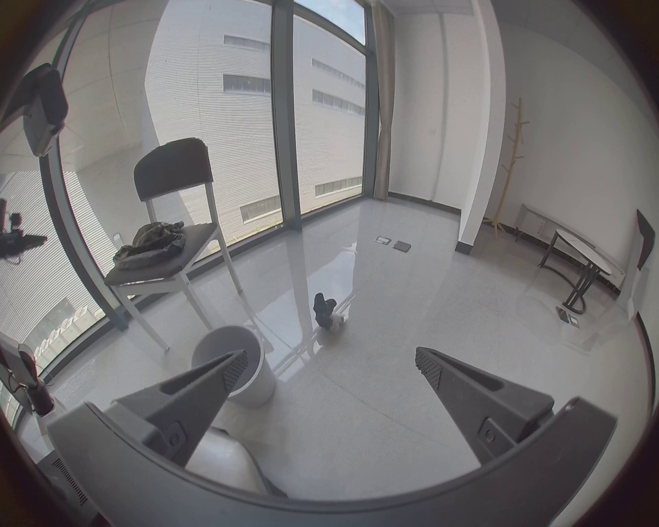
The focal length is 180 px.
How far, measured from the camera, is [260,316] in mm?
816

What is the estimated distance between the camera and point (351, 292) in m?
0.955

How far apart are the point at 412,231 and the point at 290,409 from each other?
1652 mm

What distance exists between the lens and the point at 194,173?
1.806 ft

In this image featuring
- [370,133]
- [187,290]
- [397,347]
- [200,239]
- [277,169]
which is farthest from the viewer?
[370,133]

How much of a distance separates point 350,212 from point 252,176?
1.145 m

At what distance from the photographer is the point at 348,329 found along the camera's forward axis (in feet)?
2.493

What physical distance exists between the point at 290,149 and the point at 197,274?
3.649ft

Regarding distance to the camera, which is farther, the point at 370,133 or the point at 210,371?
the point at 370,133

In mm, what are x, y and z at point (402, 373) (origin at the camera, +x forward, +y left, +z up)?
(583, -280, -418)

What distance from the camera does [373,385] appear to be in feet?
1.820

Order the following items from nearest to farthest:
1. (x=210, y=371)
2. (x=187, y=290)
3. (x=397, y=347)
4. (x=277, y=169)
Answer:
(x=210, y=371), (x=187, y=290), (x=397, y=347), (x=277, y=169)

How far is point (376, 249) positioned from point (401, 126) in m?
2.034

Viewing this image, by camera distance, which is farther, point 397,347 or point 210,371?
point 397,347

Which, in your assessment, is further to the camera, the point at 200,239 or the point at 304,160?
the point at 304,160

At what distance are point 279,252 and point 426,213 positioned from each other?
1888mm

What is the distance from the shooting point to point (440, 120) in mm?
1659

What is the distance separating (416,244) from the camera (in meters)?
1.392

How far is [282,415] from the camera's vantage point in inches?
18.46

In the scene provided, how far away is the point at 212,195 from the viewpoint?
640 millimetres

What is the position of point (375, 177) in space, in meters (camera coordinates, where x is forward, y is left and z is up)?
(2.356, -0.668, 1.241)

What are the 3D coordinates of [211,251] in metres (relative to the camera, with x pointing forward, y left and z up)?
(1.145, 0.852, 0.092)

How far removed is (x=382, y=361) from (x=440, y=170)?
8.344 ft
